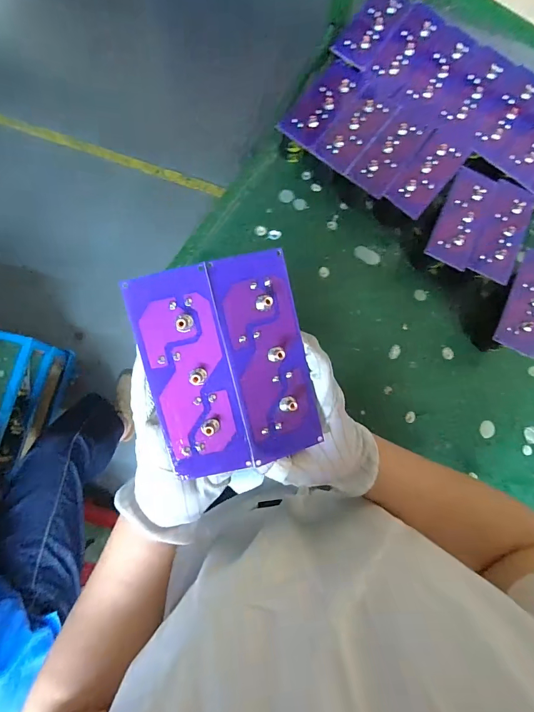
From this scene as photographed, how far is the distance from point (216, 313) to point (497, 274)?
16.41 inches

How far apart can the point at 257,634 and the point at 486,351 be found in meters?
0.451

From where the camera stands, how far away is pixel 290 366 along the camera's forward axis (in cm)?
25.3

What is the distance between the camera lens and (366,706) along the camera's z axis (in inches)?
6.87

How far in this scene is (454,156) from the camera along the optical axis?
19.44 inches

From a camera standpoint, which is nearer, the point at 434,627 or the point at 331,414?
the point at 434,627

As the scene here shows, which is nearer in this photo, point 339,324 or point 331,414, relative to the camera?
point 331,414

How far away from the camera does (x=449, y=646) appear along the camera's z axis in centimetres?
19.1

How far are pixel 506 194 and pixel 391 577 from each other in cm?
50.2

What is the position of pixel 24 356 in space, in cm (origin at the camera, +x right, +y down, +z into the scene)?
(-67.9, 0.1, 103.5)

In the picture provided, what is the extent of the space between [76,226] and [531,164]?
5.785 feet

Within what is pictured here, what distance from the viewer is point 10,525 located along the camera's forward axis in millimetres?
755

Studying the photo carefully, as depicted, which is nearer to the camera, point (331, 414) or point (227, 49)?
point (331, 414)

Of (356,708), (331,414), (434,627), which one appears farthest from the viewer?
(331,414)

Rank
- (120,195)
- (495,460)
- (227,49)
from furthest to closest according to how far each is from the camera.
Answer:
(227,49), (120,195), (495,460)

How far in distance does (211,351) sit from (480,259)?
40.4 cm

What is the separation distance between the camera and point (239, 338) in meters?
0.240

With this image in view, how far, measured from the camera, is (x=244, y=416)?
0.243 meters

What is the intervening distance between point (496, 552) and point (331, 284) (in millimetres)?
342

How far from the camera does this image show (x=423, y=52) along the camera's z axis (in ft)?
1.675

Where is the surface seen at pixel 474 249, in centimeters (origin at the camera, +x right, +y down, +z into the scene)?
(26.4, -13.6, 47.1)

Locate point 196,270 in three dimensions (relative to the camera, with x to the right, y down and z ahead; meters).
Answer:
(-0.043, -0.052, 0.226)

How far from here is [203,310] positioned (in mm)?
231
